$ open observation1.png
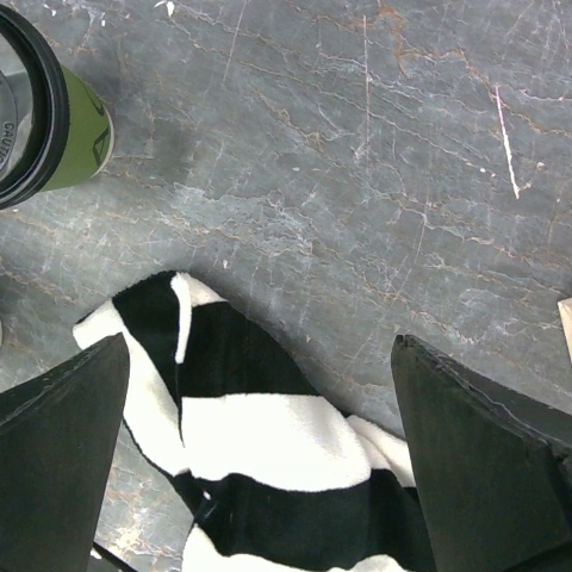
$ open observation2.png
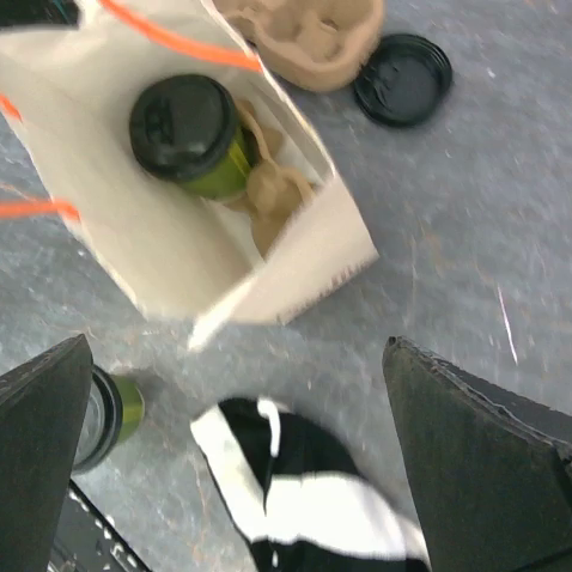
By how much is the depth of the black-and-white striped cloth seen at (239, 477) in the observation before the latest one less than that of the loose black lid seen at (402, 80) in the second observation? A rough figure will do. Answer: 0.19 m
